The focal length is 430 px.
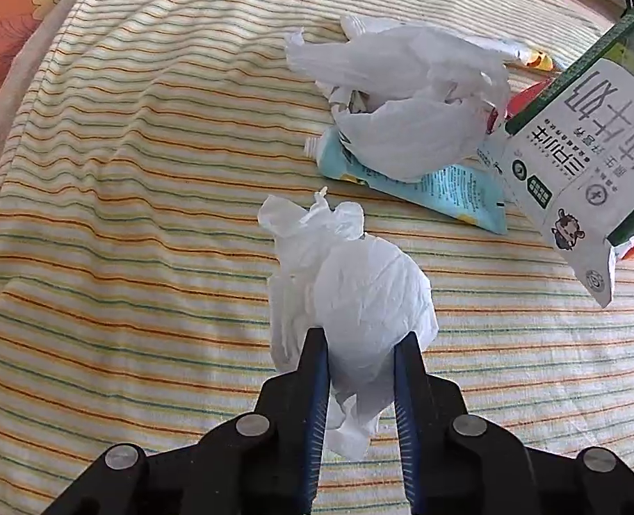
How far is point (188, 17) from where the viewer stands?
23.6 centimetres

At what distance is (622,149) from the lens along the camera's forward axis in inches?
5.48

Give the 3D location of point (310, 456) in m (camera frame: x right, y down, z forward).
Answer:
(-0.002, 0.038, 0.076)

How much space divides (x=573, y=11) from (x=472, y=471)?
515 mm

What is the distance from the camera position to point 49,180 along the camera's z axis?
0.166 m

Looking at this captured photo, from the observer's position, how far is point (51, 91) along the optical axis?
19.4 centimetres

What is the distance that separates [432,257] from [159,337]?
12.4 cm

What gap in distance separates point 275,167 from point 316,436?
141 mm

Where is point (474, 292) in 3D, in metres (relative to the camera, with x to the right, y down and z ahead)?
(0.073, 0.017, 0.190)

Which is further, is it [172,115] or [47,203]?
[172,115]

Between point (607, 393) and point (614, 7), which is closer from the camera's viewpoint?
point (607, 393)

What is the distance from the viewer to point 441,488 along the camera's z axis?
0.220ft

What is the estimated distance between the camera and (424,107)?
161 millimetres

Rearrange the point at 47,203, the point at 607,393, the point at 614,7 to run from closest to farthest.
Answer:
the point at 47,203 < the point at 607,393 < the point at 614,7

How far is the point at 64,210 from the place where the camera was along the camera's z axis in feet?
0.521

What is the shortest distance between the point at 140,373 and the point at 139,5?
0.238 meters

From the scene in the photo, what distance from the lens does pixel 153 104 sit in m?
0.199

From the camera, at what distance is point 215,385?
0.505 ft

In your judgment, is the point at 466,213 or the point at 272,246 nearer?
the point at 272,246

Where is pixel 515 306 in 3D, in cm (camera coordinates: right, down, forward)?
(9.5, 2.5, 19.0)

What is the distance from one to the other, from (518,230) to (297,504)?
0.191 meters

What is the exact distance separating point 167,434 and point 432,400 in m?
0.103

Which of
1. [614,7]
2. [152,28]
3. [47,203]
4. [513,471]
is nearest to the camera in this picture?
[513,471]
